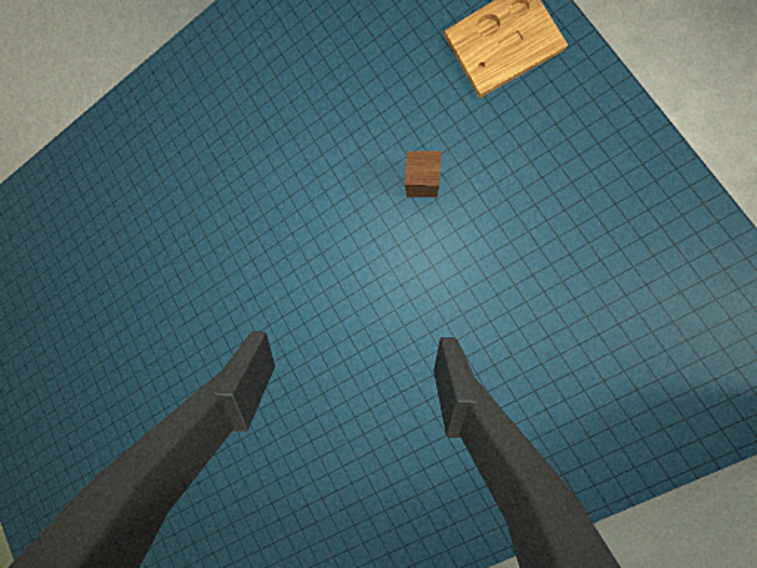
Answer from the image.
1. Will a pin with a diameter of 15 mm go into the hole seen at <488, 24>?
yes
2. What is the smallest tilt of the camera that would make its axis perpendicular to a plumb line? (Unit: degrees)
80°
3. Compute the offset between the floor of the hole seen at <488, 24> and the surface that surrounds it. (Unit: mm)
8 mm
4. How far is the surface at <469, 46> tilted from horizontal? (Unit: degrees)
0°
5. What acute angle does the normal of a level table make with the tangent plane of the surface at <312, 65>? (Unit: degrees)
90°
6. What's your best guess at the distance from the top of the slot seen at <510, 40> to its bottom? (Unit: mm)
3 mm
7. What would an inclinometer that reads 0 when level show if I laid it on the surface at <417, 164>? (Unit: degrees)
0°
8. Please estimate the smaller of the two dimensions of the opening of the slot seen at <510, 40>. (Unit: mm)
16 mm
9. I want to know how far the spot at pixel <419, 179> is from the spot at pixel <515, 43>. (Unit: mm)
245 mm
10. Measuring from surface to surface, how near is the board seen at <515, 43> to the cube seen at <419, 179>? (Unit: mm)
111 mm
